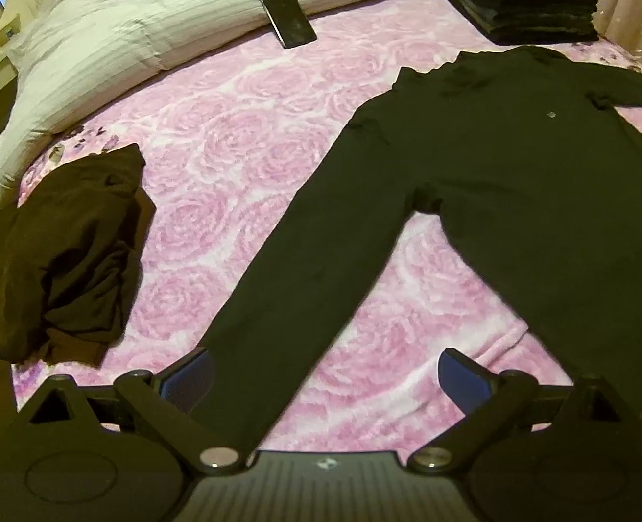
Query: Estimate the distance between the camera and the spot at pixel (x=446, y=186). Reply in plain English.
Result: 42.9 centimeters from the camera.
Query: Estimate how far from the lens the spot at pixel (x=499, y=161) is. Reply in plain English.
Result: Roughly 44.2 centimeters from the viewpoint.
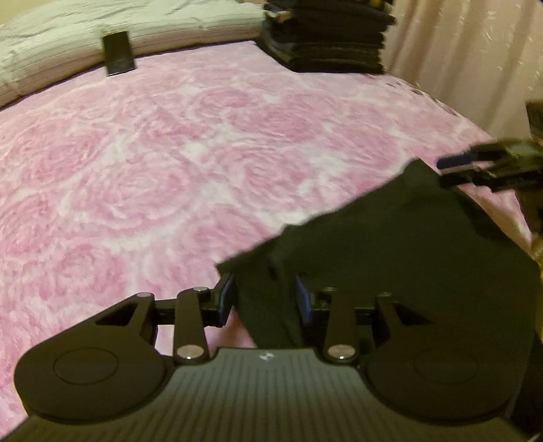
Query: Estimate the distance between the camera and the spot at pixel (x=346, y=349). Reply in plain English.
Result: 6.1 centimeters from the camera.
Query: Estimate how far from the lens the spot at pixel (x=290, y=323) is. Reply in plain English.
Result: Roughly 15.3 centimeters from the viewpoint.
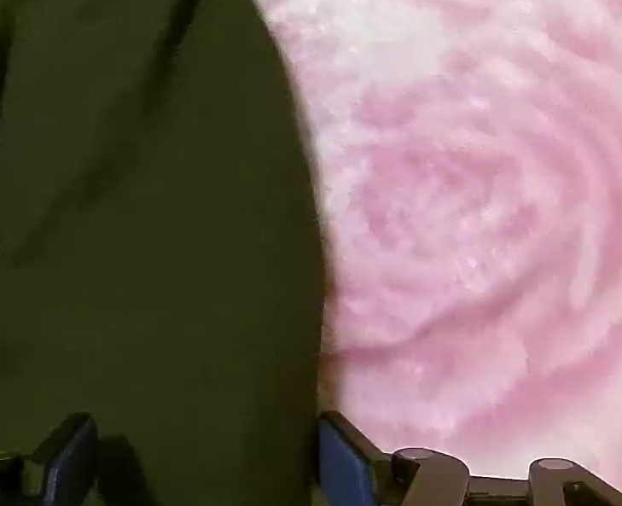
Query: Estimate the distance between the camera and the spot at pixel (x=317, y=130). Reply in plain English.
Result: 19.6 centimeters from the camera.
Query: Estimate how far from the lens the spot at pixel (x=146, y=83) is. Reply in plain English.
Result: Roughly 20.7 centimeters from the viewpoint.
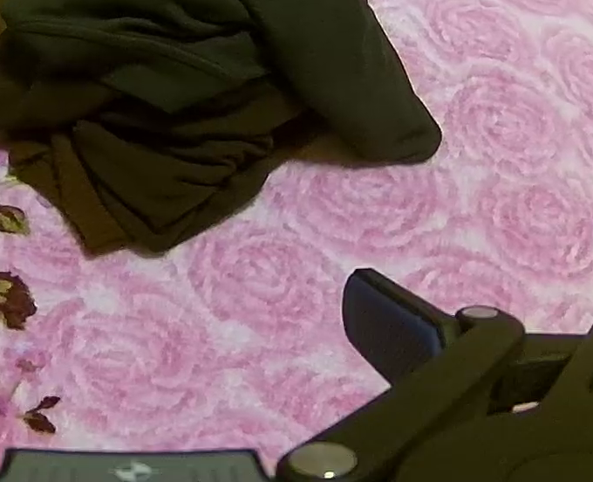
Query: Estimate the distance between the camera and the spot at pixel (x=22, y=353). Reply in plain English.
Result: 43.6 centimeters from the camera.
Query: Estimate how far from the lens the spot at pixel (x=442, y=445) is. Reply in plain English.
Result: Roughly 7.1 centimeters from the viewpoint.
